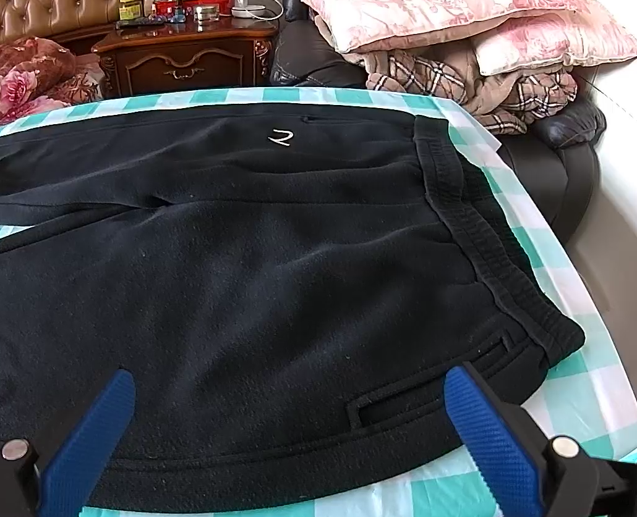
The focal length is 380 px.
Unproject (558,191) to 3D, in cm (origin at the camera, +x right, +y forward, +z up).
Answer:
(62.2, 83.6, 17.4)

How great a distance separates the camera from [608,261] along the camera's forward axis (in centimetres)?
85.7

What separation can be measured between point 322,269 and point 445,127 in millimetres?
299

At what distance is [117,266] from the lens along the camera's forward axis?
27.4 cm

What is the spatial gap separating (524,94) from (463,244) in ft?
2.313

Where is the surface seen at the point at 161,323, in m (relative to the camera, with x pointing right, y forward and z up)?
(-0.107, 0.244, -0.045)

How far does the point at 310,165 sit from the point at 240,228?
0.115m

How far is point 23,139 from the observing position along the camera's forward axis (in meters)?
0.437

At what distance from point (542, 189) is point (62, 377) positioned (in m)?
0.997

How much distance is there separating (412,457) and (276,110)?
0.439m

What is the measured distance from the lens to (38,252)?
281mm

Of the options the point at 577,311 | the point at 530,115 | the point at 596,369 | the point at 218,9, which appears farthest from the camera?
the point at 218,9

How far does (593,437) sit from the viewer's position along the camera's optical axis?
0.210 meters

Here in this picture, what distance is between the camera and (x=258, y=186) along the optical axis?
1.089 ft

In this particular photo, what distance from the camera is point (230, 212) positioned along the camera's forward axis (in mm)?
315

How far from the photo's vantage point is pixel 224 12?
3.569 ft

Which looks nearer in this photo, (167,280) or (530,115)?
(167,280)

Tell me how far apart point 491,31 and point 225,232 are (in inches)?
31.54

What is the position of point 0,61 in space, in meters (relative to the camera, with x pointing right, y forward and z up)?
(-1.089, 0.844, 0.703)

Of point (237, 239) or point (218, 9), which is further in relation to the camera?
point (218, 9)

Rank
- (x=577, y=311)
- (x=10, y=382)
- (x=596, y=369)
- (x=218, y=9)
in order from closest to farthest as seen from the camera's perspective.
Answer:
(x=10, y=382)
(x=596, y=369)
(x=577, y=311)
(x=218, y=9)

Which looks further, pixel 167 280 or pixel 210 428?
pixel 167 280

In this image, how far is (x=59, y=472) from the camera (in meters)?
0.056
